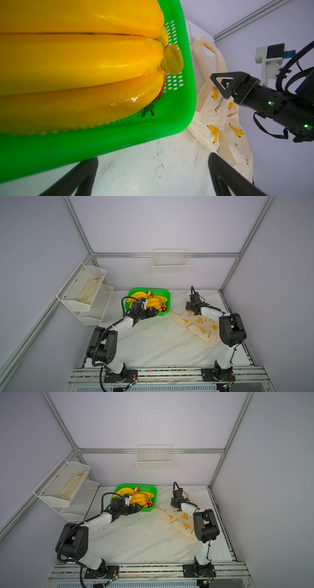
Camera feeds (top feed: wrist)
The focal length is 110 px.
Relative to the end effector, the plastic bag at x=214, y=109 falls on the right.
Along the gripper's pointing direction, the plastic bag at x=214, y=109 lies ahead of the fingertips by 8 inches.
